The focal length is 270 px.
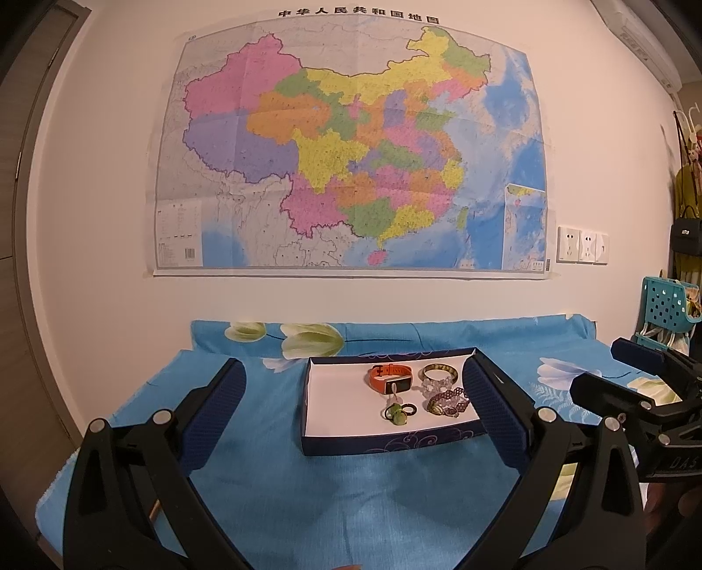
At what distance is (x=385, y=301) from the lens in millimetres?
531

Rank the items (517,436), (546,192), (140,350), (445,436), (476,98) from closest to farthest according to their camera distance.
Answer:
(517,436), (445,436), (476,98), (546,192), (140,350)

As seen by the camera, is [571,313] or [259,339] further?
[571,313]

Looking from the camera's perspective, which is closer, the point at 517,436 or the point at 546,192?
the point at 517,436

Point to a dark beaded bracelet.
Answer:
[448, 401]

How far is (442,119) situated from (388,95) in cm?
11.8

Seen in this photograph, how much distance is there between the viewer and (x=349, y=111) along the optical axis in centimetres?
44.9

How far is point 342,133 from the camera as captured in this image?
0.459m

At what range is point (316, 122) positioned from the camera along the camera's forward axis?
1.484 ft

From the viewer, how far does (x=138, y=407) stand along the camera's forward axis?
10.32 inches

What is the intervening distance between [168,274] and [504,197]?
2.487ft

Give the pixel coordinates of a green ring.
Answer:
[397, 415]

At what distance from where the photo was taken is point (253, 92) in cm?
43.2

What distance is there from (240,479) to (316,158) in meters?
0.512

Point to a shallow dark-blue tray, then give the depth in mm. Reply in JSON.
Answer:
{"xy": [386, 443], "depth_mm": 253}

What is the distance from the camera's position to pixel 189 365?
402mm

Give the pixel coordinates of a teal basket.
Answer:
[669,305]

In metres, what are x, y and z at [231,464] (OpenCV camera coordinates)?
(-0.132, 0.196, 0.221)

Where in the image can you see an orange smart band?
[388,377]

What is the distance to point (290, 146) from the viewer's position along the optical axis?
0.462 metres

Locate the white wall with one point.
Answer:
(109,285)

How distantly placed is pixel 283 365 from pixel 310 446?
0.214m

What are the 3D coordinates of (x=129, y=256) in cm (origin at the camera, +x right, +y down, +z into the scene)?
(-54.8, -6.5, 48.9)
